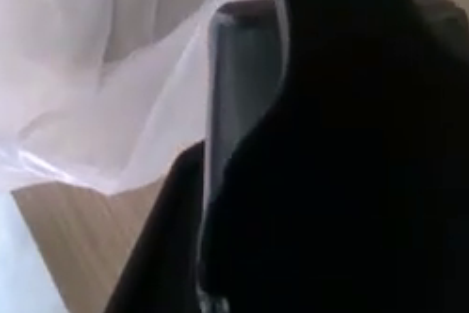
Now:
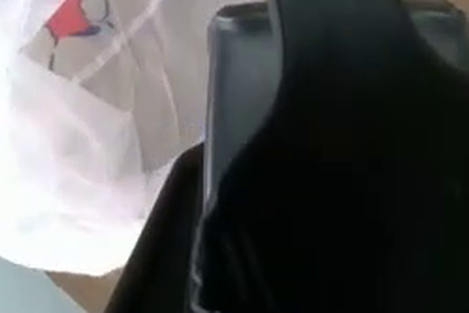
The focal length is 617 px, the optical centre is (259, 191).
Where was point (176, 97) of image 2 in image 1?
out of view
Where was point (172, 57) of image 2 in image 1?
out of view
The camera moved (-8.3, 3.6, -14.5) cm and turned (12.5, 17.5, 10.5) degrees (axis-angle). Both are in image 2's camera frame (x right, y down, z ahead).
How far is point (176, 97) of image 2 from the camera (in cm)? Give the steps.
Same point in image 1: out of view, so can't triangulate
Estimated depth ~ 40.3 cm
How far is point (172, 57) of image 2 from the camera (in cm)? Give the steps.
Same point in image 1: out of view, so can't triangulate
Estimated depth ~ 41.3 cm
